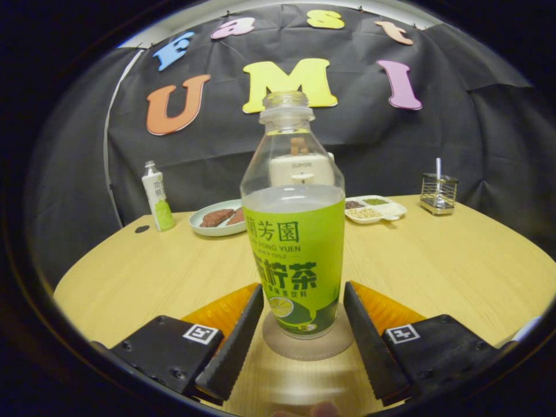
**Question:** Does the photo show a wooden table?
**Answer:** yep

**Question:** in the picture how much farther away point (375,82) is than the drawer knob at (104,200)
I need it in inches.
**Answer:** not in frame

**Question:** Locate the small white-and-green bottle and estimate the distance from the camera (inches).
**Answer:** (157,196), 16.0 inches

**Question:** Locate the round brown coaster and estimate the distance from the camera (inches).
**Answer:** (307,346), 4.1 inches

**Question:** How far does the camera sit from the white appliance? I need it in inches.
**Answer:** 3.6

